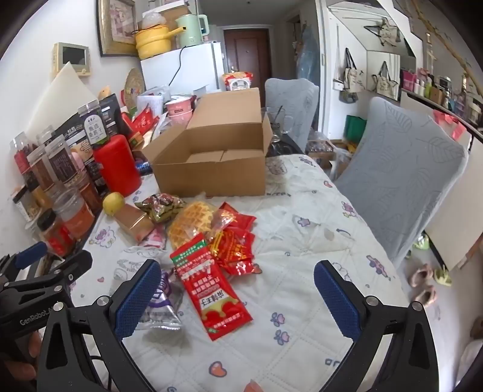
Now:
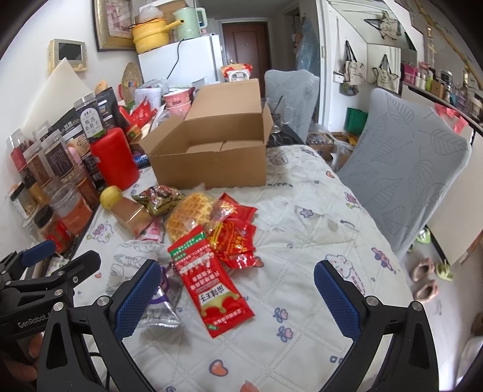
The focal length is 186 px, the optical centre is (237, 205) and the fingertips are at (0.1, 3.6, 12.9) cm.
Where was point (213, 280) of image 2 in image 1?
[213, 285]
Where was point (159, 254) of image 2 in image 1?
[161, 260]
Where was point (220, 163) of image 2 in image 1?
[221, 173]
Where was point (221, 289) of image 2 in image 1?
[221, 294]
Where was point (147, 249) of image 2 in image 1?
[150, 255]
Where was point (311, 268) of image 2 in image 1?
[309, 272]
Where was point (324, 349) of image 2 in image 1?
[320, 352]
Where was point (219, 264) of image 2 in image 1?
[219, 270]
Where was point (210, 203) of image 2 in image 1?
[211, 212]
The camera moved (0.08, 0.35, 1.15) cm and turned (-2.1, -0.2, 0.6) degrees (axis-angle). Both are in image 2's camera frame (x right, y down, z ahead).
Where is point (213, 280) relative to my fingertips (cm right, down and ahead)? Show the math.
Match in image 1: (213, 285)
Lens distortion: small
With the camera's turn undone = (213, 285) rotated by (2.1, 0.2, -0.6) degrees = (215, 277)
Disparity in y = 277 − 280 = -3 px, too small to triangulate
Depth by eye ≈ 20.5 cm
Right of the camera ≈ -2.9 cm
Down from the camera ≈ 8.7 cm
From the fingertips = (right, down, depth) − fingertips = (-2.9, 8.7, 20.5) − (0.1, 3.6, 12.9) = (-3.0, 5.1, 7.6) cm
Would closing now pinch that exact spot? no
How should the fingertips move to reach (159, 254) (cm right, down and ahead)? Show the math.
Match in image 1: (161, 260)
Lens distortion: small
With the camera's turn undone = (161, 260) rotated by (2.1, 0.2, -0.6) degrees = (163, 253)
Disparity in x = 163 − 159 = 4 px, too small to triangulate
Depth by eye ≈ 23.3 cm
Right of the camera ≈ -10.8 cm
Down from the camera ≈ 6.7 cm
From the fingertips = (right, down, depth) − fingertips = (-10.8, 6.7, 23.3) − (0.1, 3.6, 12.9) = (-10.9, 3.1, 10.4) cm
Would closing now pinch that exact spot? no
